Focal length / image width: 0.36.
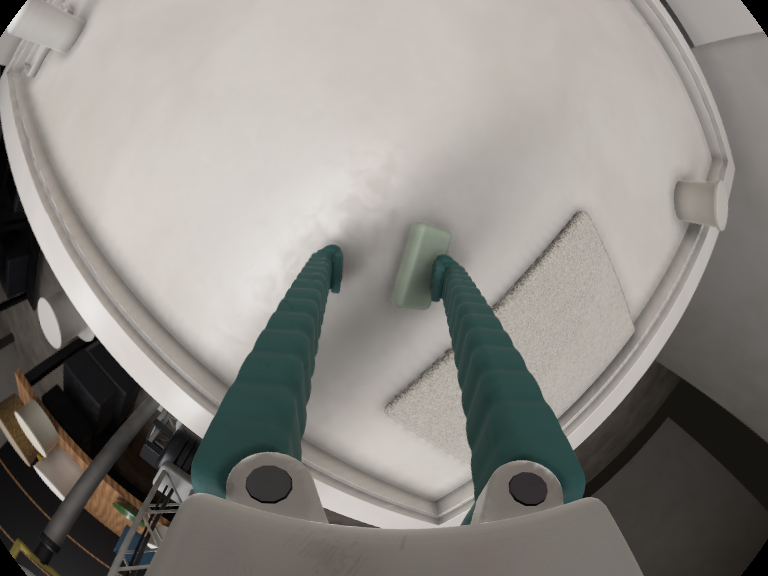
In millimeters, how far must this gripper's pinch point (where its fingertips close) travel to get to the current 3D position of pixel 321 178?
131

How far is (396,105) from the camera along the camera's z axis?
276 millimetres

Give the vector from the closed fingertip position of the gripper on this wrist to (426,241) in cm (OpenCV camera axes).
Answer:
(4.2, -3.2, -1.2)

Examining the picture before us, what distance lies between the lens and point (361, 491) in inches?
15.32

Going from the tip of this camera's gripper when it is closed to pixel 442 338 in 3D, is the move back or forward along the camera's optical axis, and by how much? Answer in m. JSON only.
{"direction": "forward", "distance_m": 0.059}

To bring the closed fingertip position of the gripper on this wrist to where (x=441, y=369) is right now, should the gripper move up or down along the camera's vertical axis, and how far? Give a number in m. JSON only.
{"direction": "down", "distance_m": 0.126}

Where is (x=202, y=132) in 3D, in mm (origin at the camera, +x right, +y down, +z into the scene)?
(-231, -198, 260)

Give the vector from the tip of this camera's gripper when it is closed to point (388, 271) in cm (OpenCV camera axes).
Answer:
(0.2, -0.2, 2.8)

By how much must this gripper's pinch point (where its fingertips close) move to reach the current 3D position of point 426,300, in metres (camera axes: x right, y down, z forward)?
(0.046, 0.032, 0.016)

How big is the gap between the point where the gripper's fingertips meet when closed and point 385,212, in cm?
7.0

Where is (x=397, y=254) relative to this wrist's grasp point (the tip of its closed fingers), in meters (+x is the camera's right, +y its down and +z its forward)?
(0.013, -0.022, 0.023)

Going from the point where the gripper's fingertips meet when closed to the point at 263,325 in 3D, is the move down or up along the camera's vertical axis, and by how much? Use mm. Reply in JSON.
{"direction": "down", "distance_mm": 67}

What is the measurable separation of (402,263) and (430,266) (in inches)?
1.24

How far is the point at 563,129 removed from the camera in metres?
0.294

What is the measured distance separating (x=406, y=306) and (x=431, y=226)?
0.093 m

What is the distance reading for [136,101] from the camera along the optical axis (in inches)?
8.83

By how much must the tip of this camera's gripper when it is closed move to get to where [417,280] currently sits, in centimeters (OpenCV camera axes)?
(3.3, 1.0, 0.0)

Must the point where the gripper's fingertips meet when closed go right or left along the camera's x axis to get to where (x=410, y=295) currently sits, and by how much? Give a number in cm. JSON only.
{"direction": "right", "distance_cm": 2.6}

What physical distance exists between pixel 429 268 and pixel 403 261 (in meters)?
0.030

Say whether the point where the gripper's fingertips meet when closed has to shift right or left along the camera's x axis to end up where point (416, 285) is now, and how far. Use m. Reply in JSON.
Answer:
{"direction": "right", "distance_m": 0.033}
